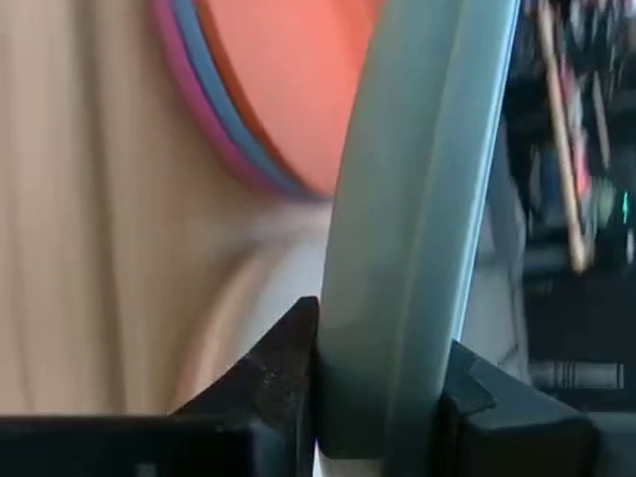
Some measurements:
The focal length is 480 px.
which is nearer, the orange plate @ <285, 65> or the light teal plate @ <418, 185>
the light teal plate
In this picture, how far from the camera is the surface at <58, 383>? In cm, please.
20.2 cm
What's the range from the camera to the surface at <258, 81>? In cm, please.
21.0 cm
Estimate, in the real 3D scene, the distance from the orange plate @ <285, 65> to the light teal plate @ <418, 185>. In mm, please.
191 mm
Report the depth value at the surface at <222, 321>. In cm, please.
19.3 cm
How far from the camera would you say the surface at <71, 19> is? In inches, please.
8.8 in
